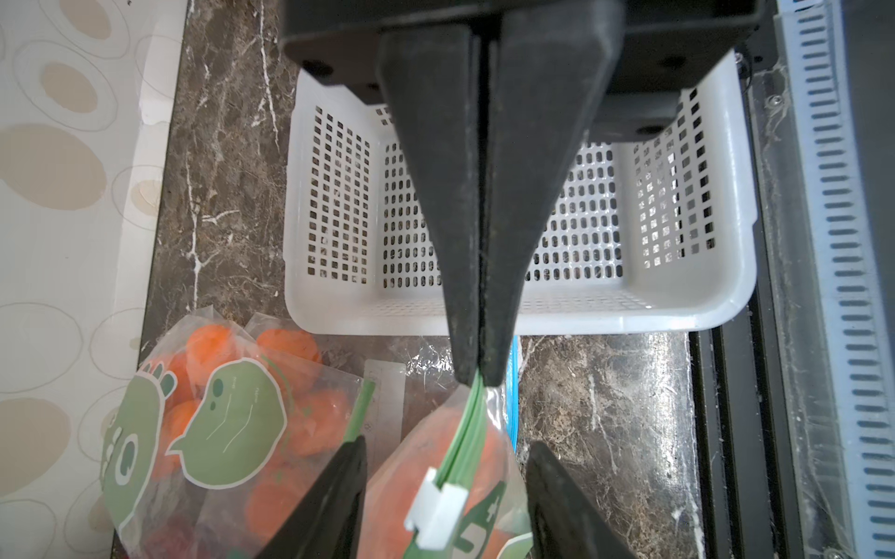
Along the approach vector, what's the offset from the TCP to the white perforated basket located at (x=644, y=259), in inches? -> To be level with the white perforated basket located at (x=644, y=259), the gripper must still advance 7.7 in.
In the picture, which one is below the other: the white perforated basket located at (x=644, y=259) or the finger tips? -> In the picture, the finger tips are below the white perforated basket located at (x=644, y=259).
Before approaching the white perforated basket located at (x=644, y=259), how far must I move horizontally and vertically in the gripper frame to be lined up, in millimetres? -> Aligning the claw with the white perforated basket located at (x=644, y=259) in the gripper's frame takes 180 mm to the right and 24 mm down.
